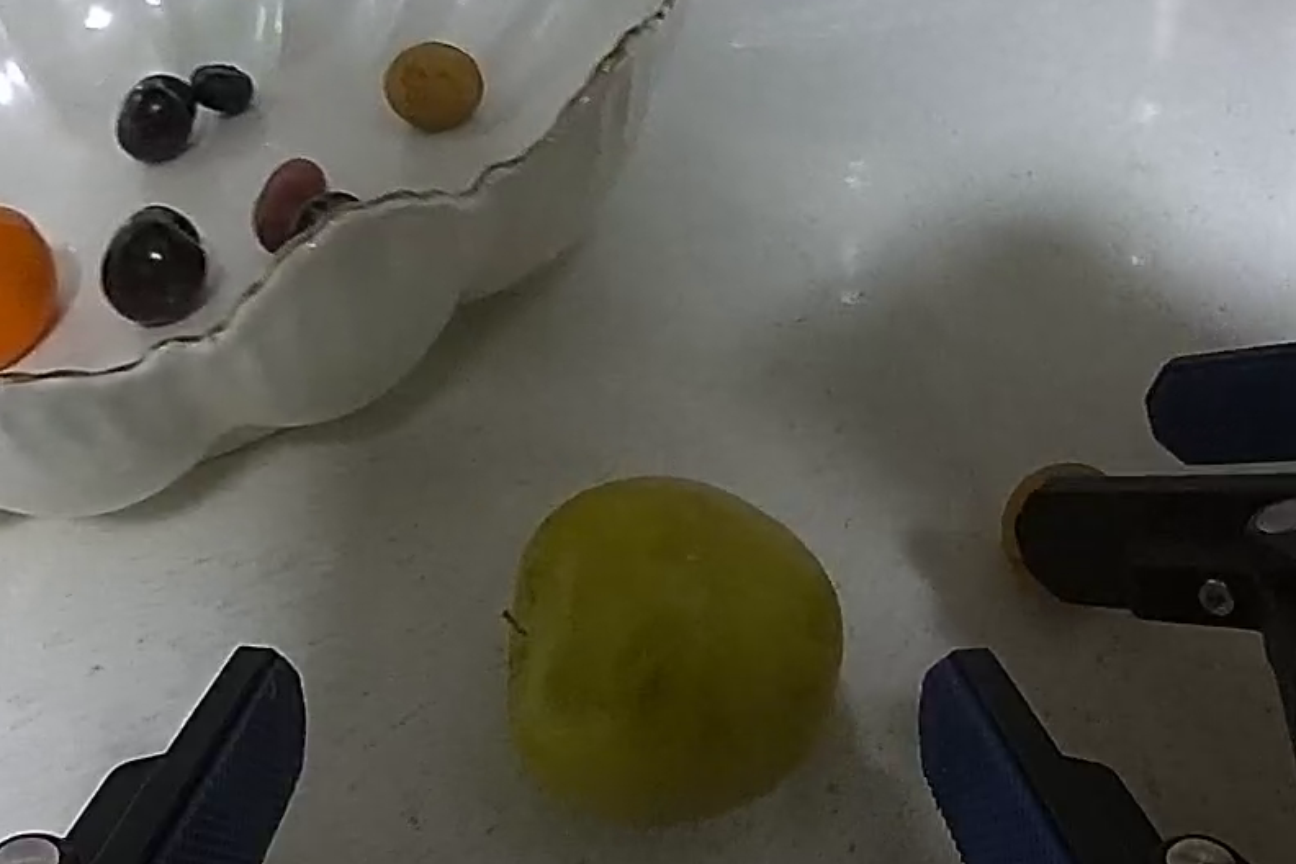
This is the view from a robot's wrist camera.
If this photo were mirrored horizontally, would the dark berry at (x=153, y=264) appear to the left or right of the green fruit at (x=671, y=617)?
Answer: Right
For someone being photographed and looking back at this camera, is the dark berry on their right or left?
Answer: Right
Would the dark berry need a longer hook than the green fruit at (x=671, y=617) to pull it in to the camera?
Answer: Yes
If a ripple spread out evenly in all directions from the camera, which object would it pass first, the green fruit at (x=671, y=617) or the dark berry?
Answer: The green fruit
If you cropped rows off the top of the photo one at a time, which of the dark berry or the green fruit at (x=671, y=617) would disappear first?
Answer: The dark berry
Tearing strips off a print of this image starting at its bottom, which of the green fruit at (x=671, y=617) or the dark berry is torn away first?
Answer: The green fruit
